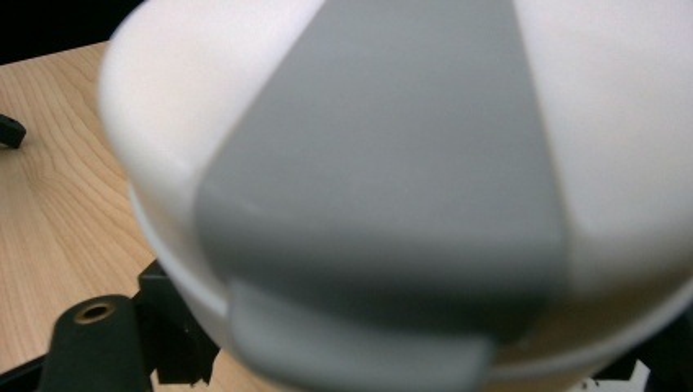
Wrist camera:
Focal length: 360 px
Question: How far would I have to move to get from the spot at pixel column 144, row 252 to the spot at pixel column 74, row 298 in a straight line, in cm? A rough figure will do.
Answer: 4 cm

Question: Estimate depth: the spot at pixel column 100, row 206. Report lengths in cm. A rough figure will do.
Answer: 25 cm

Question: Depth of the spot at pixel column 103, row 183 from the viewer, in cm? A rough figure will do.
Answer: 27 cm

